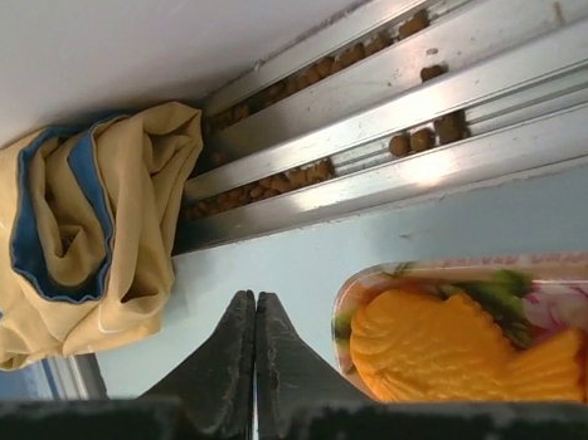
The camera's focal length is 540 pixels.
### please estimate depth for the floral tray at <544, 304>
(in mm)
123

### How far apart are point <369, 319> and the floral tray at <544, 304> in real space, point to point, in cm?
4.1

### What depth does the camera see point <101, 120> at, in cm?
24.8

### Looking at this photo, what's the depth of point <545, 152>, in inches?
5.4

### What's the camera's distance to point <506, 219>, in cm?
13.0

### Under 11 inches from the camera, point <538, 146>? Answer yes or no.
Yes.

